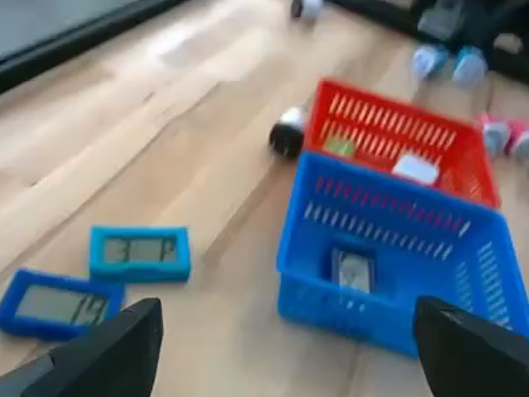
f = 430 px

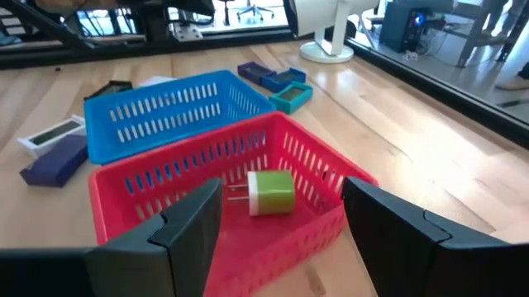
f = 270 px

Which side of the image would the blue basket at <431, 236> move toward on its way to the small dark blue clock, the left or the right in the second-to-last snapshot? left
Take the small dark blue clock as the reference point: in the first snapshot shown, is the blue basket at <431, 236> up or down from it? up
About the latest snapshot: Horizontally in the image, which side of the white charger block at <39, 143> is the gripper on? right
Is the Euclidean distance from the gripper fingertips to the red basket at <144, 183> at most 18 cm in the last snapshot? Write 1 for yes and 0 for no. 1
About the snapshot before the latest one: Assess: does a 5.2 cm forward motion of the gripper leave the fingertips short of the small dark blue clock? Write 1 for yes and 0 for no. 1
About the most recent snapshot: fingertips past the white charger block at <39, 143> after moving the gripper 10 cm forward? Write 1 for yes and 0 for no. 0
